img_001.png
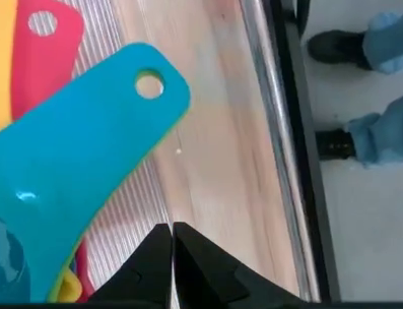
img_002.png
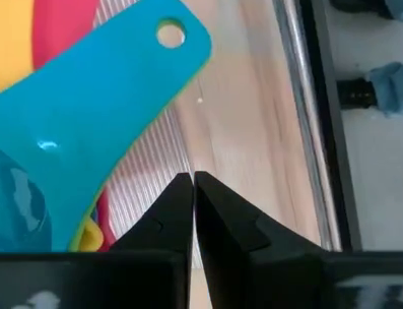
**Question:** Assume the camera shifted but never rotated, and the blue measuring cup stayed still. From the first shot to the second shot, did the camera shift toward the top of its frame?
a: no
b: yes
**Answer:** a: no

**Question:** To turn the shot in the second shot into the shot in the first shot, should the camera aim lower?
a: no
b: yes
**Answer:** a: no

